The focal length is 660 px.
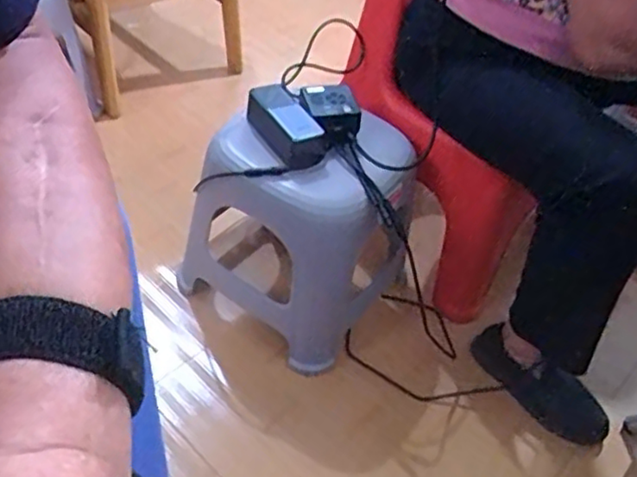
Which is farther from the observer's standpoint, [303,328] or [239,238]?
[239,238]

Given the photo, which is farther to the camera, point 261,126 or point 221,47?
point 221,47

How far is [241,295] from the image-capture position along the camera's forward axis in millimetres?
1036

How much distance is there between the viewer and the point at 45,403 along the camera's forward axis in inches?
7.27

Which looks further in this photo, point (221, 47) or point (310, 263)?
point (221, 47)

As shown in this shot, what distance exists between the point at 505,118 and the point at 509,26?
0.150m

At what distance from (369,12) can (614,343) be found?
0.834 metres

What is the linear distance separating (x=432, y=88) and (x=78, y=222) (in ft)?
2.782

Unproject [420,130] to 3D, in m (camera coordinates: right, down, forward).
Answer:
(0.158, -0.167, 1.021)

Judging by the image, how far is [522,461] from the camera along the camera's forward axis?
0.988 m

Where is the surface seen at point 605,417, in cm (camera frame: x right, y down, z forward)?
(44.7, 27.8, 103.3)

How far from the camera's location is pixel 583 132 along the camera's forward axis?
91.8cm

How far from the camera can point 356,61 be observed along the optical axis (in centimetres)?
108.2

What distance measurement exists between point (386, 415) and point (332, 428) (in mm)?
91

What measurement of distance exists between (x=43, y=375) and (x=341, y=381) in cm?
88.1

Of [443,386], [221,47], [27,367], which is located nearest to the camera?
[27,367]

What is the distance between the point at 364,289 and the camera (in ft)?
3.892

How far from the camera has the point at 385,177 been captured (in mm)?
893

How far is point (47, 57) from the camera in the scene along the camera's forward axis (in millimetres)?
278

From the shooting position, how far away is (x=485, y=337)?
108.9cm

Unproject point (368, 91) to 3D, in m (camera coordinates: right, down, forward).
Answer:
(0.082, -0.242, 1.085)

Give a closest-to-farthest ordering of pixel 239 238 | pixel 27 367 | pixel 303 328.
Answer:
pixel 27 367 < pixel 303 328 < pixel 239 238

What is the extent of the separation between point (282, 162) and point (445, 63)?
292mm
